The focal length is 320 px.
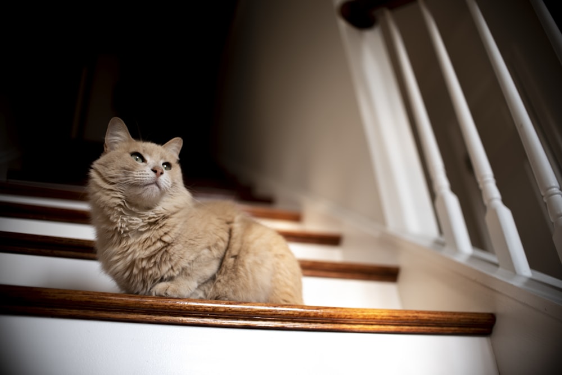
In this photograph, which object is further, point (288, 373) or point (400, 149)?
point (400, 149)

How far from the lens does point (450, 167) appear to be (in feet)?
5.76

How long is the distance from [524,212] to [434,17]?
979mm

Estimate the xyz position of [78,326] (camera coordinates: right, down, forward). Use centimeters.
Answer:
(-42, 29, 67)

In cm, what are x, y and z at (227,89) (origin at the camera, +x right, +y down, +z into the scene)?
(-74, -135, 445)

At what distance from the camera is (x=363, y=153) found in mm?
1579

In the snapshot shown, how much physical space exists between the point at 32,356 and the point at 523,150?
1.69 m

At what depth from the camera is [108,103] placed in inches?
31.9

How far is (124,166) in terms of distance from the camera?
77cm

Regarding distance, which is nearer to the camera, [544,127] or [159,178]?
[159,178]

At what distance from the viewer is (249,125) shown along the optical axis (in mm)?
3805

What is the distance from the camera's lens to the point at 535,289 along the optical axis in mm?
756

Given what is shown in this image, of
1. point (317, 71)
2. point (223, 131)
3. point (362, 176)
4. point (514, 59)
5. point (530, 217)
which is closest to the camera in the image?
point (514, 59)

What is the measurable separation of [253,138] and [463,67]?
8.03ft

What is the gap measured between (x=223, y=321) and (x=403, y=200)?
942 mm

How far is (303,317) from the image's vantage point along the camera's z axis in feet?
2.55

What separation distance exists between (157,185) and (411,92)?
101 centimetres

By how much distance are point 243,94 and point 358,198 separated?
284 cm

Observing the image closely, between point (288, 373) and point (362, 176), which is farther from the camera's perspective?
point (362, 176)

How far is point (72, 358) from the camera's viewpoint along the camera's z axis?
25.3 inches

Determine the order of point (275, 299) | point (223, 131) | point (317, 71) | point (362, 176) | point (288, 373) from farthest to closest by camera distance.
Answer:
point (223, 131) > point (317, 71) > point (362, 176) > point (275, 299) > point (288, 373)

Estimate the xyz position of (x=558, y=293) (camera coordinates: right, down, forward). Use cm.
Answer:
(63, 24, 73)

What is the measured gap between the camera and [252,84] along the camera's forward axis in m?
3.76
